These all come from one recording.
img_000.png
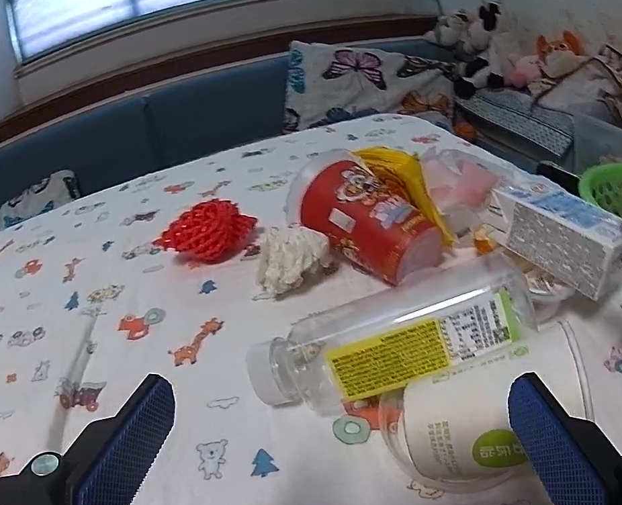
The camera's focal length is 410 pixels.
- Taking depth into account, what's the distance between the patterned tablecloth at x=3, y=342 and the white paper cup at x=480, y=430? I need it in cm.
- Approximately 44.3 centimeters.
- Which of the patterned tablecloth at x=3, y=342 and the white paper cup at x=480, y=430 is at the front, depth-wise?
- The white paper cup.
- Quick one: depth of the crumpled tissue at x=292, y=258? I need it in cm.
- Approximately 31.6 centimeters.
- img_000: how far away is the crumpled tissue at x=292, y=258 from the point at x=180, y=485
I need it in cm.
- Approximately 18.2 centimeters.
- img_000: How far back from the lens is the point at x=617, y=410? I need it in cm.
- Approximately 19.0 centimeters.
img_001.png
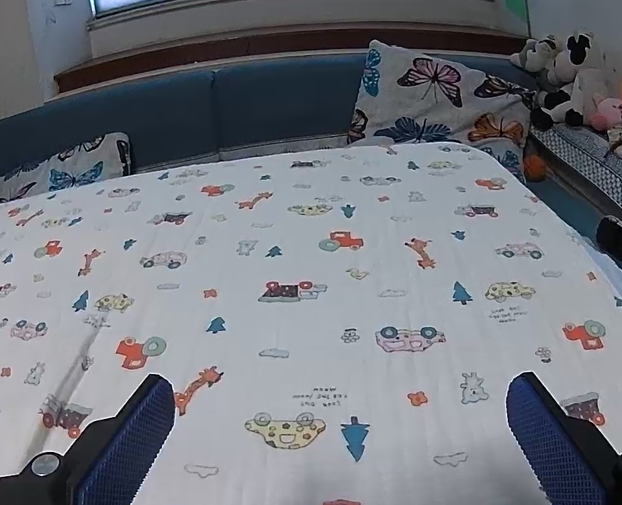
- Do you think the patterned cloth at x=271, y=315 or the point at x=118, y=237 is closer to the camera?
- The patterned cloth at x=271, y=315.
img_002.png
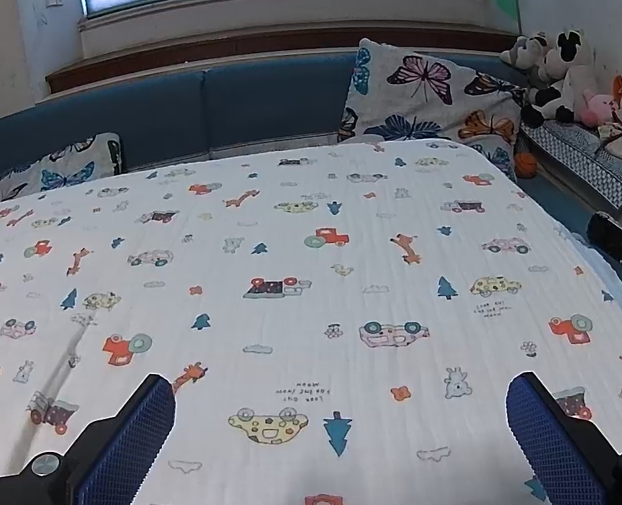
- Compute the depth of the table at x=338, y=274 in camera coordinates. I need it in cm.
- Approximately 37.5 centimeters.
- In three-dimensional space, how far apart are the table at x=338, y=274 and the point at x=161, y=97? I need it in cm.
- Approximately 114.7 centimeters.
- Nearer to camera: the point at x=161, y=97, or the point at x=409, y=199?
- The point at x=409, y=199.
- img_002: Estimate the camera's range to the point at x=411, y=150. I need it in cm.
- Approximately 62.1 centimeters.
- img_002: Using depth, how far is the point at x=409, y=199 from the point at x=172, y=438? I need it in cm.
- Approximately 37.0 centimeters.
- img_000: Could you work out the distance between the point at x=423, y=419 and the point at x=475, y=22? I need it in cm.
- Approximately 151.6 centimeters.
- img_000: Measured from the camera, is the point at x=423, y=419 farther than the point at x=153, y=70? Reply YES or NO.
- NO.
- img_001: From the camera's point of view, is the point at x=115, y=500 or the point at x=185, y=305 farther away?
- The point at x=185, y=305.
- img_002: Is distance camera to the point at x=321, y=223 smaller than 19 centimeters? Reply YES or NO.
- NO.
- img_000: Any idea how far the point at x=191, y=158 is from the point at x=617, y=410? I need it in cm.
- Approximately 135.5 centimeters.
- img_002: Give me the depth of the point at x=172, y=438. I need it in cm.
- Approximately 24.3 centimeters.
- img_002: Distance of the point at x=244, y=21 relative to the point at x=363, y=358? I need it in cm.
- Approximately 190.4 centimeters.
